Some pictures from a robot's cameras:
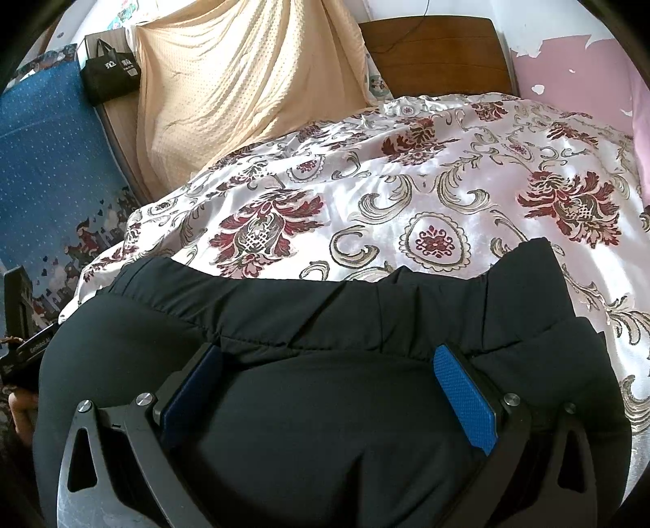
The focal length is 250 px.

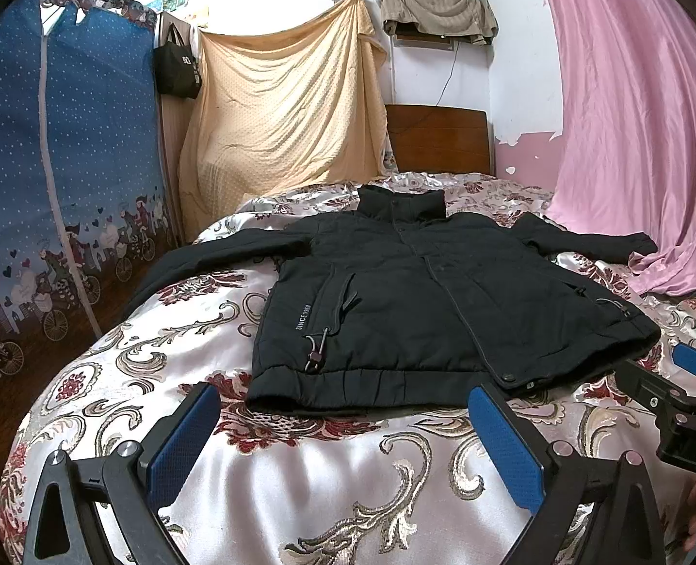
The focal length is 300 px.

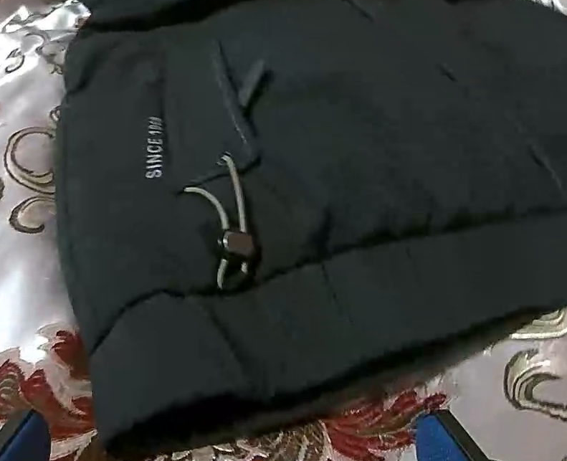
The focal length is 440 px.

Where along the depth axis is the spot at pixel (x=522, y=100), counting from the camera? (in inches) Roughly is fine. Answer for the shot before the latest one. Roughly 52 inches
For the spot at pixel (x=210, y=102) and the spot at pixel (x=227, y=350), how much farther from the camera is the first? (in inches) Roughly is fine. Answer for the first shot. Roughly 26 inches
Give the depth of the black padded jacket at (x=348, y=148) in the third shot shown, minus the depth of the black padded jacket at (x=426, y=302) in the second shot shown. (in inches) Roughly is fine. -6 inches
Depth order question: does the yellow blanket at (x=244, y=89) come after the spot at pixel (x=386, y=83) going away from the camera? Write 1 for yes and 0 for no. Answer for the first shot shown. 0
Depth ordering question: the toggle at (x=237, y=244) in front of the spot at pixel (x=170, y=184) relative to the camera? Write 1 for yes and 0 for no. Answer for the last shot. 1
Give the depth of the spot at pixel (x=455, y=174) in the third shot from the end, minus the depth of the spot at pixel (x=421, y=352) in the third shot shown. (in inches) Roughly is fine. 5 inches
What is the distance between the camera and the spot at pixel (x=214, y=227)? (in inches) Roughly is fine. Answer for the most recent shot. Roughly 6 inches
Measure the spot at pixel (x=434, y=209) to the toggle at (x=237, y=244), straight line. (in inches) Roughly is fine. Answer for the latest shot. Roughly 3 inches
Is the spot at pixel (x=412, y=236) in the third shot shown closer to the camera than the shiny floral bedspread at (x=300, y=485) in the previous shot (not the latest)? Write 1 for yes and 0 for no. 0
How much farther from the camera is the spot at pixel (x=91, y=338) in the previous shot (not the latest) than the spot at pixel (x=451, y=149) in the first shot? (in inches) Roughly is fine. 14 inches
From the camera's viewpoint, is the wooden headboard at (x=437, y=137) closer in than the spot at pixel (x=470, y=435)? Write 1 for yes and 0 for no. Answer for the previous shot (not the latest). 0
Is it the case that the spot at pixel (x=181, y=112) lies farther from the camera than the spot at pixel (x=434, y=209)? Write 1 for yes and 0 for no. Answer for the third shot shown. 1
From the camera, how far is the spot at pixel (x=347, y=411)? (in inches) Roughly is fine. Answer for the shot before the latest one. Roughly 9 inches
